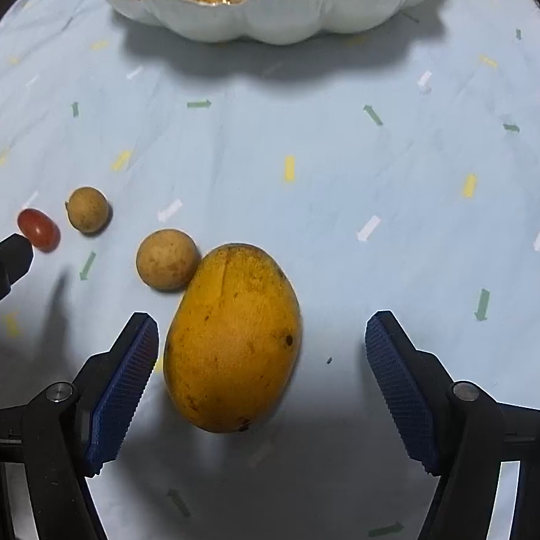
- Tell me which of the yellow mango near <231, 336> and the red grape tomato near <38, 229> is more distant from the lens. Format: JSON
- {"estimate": "red grape tomato"}
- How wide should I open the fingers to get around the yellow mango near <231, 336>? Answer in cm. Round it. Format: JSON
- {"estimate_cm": 5}
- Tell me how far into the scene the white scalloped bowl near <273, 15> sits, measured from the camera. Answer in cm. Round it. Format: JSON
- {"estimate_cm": 17}
